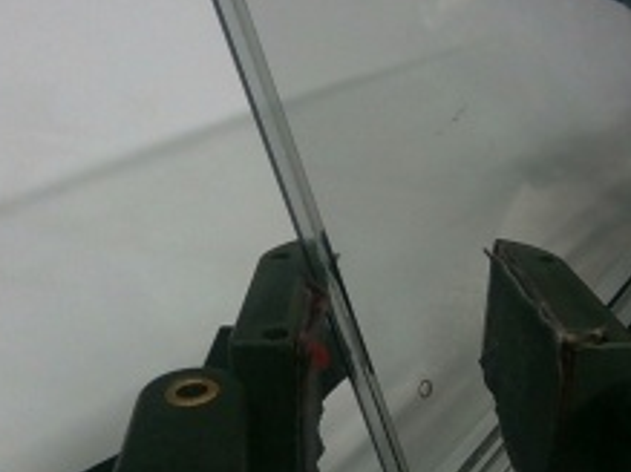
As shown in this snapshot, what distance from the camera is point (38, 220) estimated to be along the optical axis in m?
0.186

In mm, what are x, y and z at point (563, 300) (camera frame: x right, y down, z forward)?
(32, 8, 79)

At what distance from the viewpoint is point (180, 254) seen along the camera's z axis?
7.36 inches

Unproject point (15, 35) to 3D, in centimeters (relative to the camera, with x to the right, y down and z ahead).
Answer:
(-11.4, -7.6, 25.0)

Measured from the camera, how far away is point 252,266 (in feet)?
0.622

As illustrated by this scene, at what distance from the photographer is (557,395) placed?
0.234 ft

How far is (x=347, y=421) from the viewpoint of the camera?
0.517 feet

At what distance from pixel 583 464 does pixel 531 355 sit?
0.048 ft

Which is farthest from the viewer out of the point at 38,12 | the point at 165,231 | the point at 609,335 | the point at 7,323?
the point at 38,12

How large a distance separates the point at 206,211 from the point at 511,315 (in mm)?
133

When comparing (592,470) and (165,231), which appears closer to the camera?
(592,470)

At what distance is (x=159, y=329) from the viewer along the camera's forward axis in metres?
0.167

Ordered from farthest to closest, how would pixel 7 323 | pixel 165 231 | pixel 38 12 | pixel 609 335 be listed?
pixel 38 12, pixel 165 231, pixel 7 323, pixel 609 335

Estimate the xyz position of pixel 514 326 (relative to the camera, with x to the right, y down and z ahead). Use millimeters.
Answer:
(28, 13, 86)

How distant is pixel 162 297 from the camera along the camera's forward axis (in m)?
0.175

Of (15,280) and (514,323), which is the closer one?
(514,323)

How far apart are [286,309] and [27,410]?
0.303 ft

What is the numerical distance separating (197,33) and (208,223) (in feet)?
0.391

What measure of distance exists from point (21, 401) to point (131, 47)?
163mm

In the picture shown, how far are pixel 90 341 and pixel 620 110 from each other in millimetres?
168

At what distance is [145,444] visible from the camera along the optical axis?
6.4 cm

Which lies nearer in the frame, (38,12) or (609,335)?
(609,335)

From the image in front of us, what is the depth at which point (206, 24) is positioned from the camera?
289 mm
